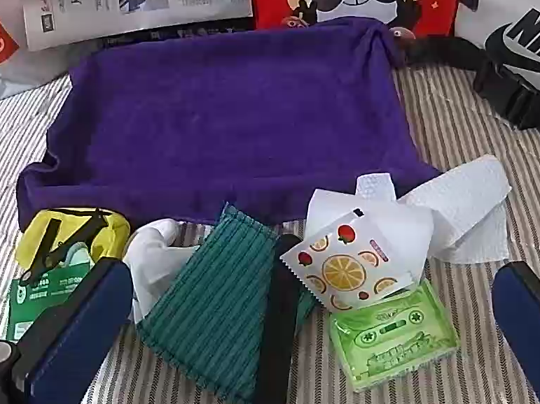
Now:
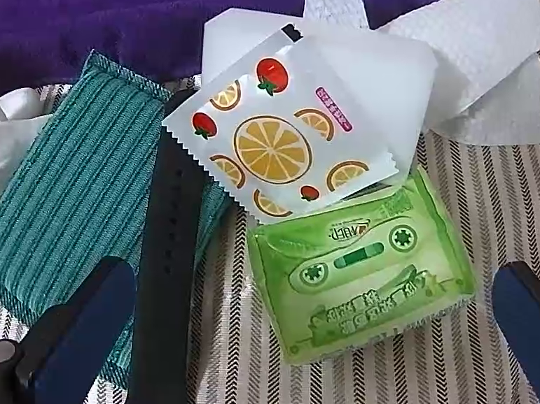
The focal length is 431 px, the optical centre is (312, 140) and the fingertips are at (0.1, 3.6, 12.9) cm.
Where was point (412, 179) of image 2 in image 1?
[421, 286]
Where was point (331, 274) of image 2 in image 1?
[378, 337]
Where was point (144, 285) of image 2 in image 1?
[266, 348]
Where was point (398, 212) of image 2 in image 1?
[413, 304]
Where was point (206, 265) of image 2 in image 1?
[300, 338]
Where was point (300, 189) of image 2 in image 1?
[358, 293]
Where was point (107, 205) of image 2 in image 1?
[241, 303]
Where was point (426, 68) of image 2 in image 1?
[429, 224]
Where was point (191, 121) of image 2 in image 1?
[297, 257]
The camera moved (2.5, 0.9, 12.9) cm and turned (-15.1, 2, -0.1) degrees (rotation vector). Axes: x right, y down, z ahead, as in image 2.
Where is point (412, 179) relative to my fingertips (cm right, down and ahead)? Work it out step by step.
Match in image 1: (421, 286)
Lens distortion: too large to triangulate
Depth by eye ≈ 15.7 cm
Right of the camera = (x - centre x) × depth / focal length = (412 - 312) × 15.7 / 431 = 3.6 cm
Down from the camera = (y - centre y) × depth / focal length = (179 - 140) × 15.7 / 431 = 1.4 cm
From the fingertips = (right, down, depth) - fingertips = (3.6, 1.4, 15.7) - (0.1, 3.6, 12.9) = (3.5, -2.2, 2.8) cm
Is that point where the fingertips would close? no
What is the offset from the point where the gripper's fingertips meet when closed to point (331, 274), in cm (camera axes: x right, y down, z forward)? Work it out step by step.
Match in image 1: (378, 337)
Lens distortion: too large to triangulate
Depth by eye ≈ 13.9 cm
Right of the camera ≈ 0.6 cm
Down from the camera ≈ 4.5 cm
From the fingertips = (right, down, depth) - fingertips = (0.6, 4.5, 13.9) - (0.1, 3.6, 12.9) = (0.5, 0.9, 1.0) cm
Is that point where the fingertips would close? maybe
